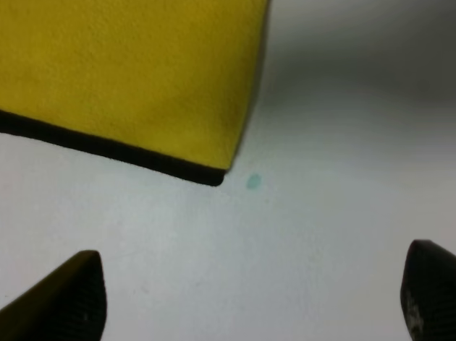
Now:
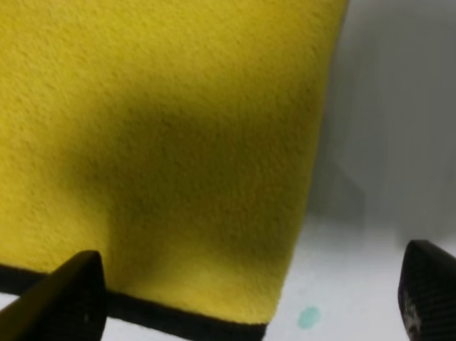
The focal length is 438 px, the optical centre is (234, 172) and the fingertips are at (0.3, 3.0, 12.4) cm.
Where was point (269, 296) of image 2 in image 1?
[225, 150]
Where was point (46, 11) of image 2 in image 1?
out of view
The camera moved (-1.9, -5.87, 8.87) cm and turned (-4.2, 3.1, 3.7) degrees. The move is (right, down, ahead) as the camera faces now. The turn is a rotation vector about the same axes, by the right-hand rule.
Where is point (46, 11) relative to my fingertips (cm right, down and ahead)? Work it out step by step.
Same point in image 1: out of view, so can't triangulate
Depth by eye ~ 12.3 cm
Right of the camera = (x - centre x) * depth / focal length = (46 - 234) * 12.3 / 438 = -5.3 cm
Down from the camera = (y - centre y) * depth / focal length = (11 - 172) * 12.3 / 438 = -4.5 cm
From the fingertips = (right, down, depth) - fingertips = (-5.3, -4.5, 12.3) - (0.3, 3.0, 12.4) = (-5.6, -7.5, -0.1) cm
Would the fingertips close on that exact spot? no
